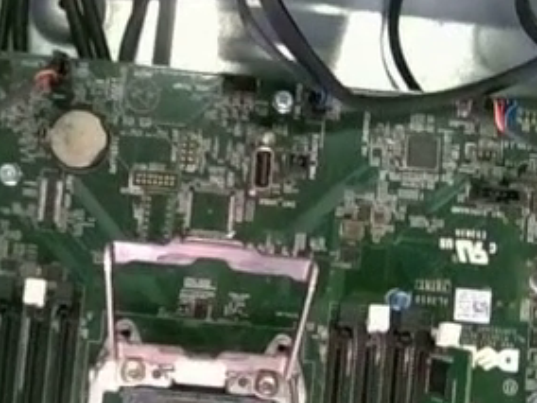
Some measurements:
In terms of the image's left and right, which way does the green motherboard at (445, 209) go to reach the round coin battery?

Left.

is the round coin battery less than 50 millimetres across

Yes.

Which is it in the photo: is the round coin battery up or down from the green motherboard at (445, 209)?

Up.

